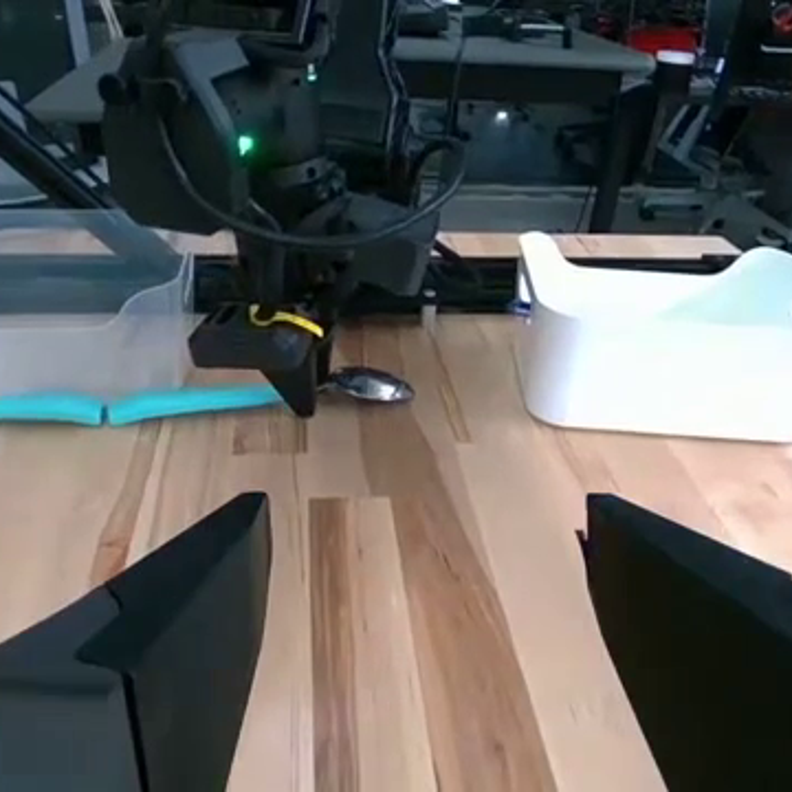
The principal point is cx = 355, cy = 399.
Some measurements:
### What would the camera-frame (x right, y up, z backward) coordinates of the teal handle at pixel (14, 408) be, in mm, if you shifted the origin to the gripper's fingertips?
(-220, 11, -311)

